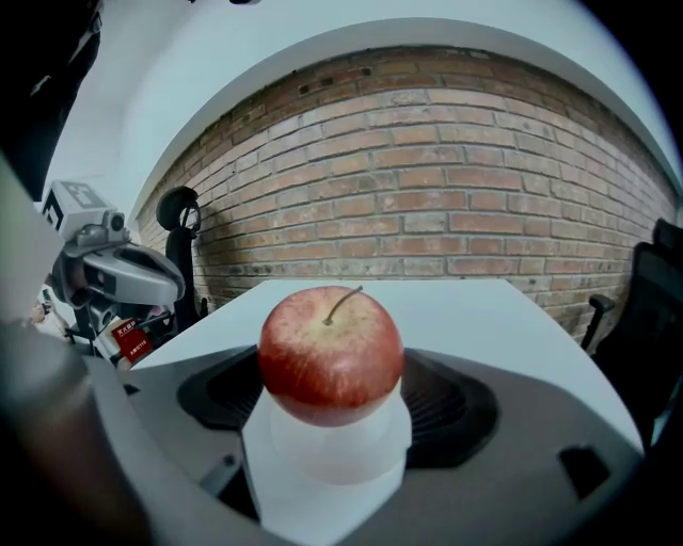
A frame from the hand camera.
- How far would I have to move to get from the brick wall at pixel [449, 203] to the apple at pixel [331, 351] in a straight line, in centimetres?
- 54cm.
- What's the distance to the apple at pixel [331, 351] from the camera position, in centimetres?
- 6cm.
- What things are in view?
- Apple, white support, gripper, white table, brick wall, black chairs, another gripper-like device
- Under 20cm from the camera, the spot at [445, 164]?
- No.
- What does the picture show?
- A wide-angle view from a gripper shows a red apple on a white, rounded support above a white table, with a brick wall behind and black chairs to the sides.
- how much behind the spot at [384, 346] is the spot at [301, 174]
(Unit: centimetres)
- 44cm.
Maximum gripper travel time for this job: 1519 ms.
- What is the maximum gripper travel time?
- The maximum gripper travel time is 1519 ms.
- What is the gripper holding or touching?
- The gripper's jaws are around a red apple and its white support, though it isn't clear whether they are touching.
